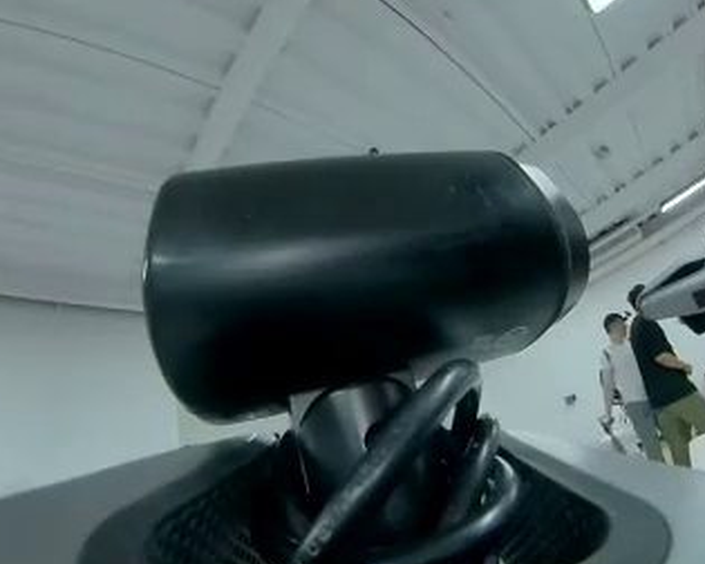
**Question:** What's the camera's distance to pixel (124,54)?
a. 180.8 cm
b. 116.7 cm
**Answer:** b.

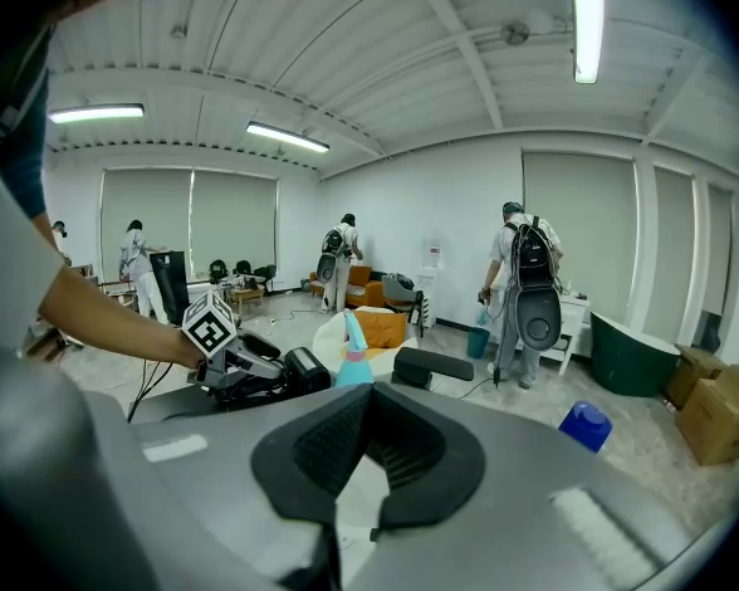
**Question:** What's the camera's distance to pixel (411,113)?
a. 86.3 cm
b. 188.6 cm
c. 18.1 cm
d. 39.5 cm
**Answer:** b.

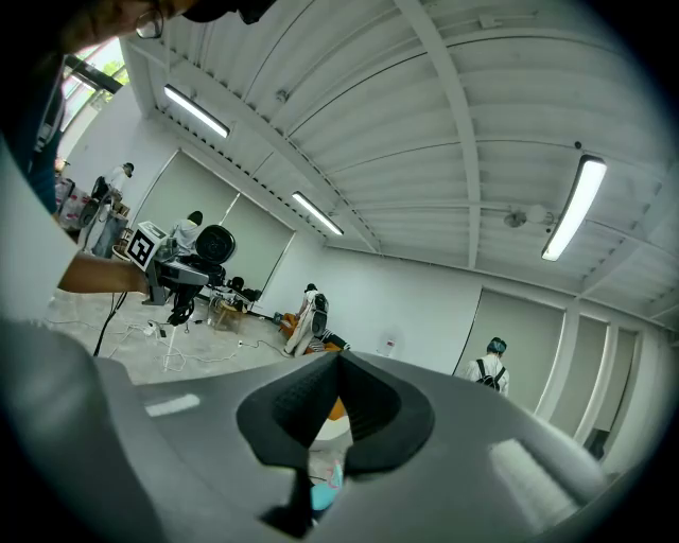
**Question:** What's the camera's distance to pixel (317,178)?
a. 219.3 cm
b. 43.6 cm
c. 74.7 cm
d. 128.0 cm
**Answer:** a.

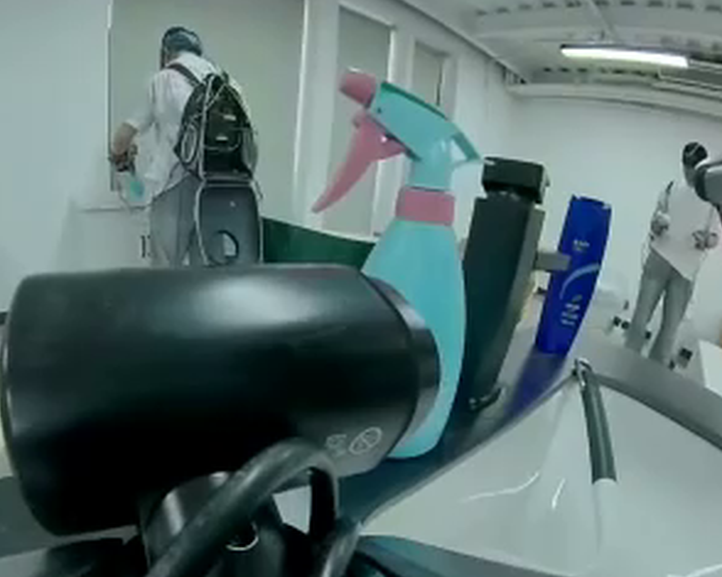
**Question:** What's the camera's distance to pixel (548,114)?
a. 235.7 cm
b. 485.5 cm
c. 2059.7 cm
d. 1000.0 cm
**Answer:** b.

